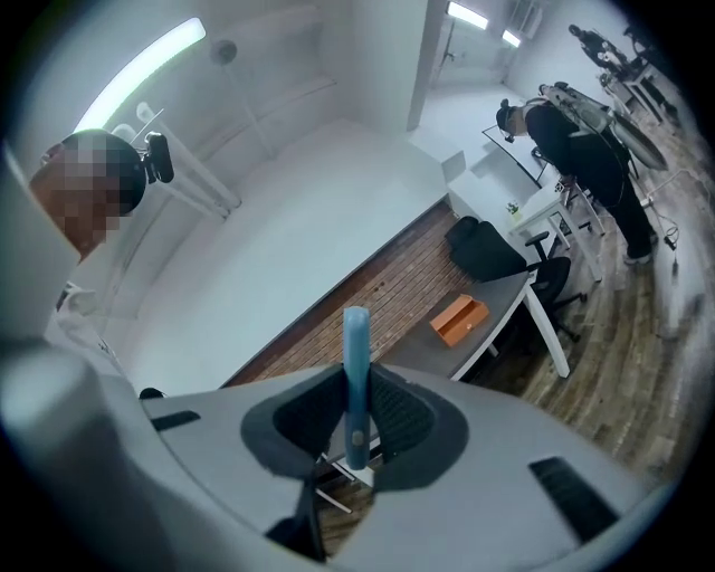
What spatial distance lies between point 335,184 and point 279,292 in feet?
3.478

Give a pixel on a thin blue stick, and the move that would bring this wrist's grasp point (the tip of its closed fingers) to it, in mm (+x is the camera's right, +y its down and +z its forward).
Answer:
(355, 358), offset (6, -7, -10)

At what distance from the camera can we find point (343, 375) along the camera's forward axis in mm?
97

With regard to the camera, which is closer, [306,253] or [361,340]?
[361,340]

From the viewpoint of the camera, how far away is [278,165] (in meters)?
1.477

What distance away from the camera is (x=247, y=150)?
4.144 feet

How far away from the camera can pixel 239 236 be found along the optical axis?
1.357 meters

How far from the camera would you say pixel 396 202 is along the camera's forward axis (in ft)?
4.432

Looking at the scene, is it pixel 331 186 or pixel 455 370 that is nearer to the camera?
pixel 455 370

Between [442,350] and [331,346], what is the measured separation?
0.893 m

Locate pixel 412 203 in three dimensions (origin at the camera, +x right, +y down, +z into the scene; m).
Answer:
(0.486, -0.684, 1.345)

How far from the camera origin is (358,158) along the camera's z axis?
1.453 metres

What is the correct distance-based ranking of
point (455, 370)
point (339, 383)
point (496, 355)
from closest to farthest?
point (339, 383), point (455, 370), point (496, 355)

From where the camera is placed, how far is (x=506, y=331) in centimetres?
126.1

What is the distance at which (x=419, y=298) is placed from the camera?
134.3 cm

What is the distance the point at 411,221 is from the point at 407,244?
0.198 m

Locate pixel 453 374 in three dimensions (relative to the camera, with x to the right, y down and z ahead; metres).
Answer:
(0.349, 0.335, 0.518)

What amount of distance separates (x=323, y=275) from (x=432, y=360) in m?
0.929
